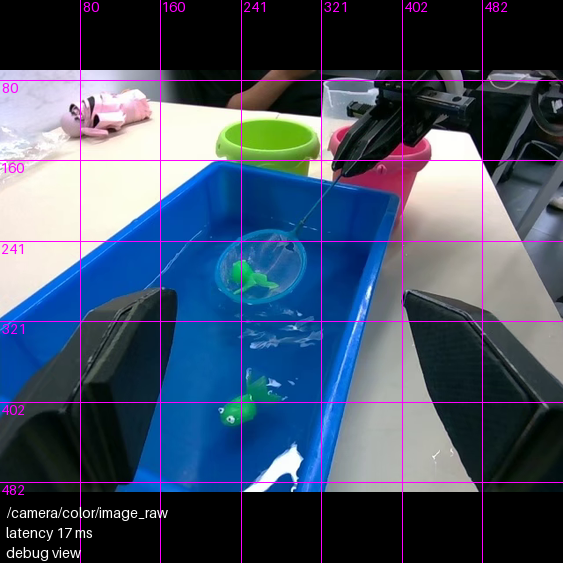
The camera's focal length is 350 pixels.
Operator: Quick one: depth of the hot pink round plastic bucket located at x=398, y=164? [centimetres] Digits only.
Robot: 30.7
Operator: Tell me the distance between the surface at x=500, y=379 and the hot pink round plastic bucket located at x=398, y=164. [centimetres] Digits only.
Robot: 28.2
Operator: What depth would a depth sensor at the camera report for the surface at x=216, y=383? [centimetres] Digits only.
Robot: 24.0
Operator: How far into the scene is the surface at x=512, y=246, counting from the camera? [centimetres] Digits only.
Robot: 40.4
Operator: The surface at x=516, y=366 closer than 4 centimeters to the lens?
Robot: no
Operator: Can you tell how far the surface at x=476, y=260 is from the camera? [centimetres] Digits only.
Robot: 38.3
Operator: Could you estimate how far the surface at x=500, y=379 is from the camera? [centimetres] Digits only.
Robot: 6.2
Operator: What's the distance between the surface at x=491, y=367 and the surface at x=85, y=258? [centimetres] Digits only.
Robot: 25.8
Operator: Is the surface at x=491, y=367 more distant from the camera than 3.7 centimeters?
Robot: yes
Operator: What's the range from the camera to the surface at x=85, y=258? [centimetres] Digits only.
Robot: 24.7
